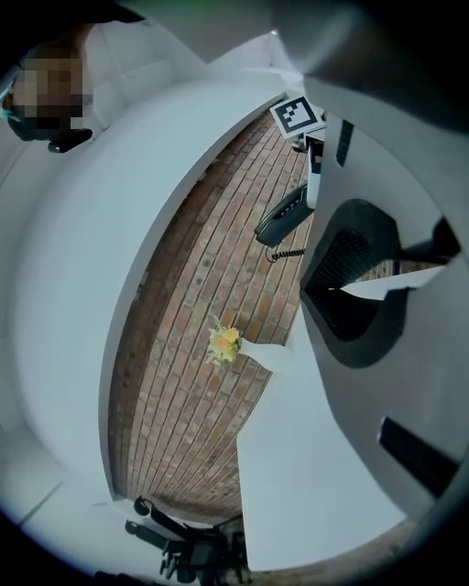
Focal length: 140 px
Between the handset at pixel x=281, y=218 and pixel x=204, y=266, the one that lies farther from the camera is pixel x=204, y=266.
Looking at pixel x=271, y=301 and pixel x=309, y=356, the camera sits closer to pixel x=309, y=356.
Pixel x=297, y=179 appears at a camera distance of 62 cm.
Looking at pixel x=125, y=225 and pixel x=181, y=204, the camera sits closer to pixel x=125, y=225.
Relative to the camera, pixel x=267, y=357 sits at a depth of 44 cm.
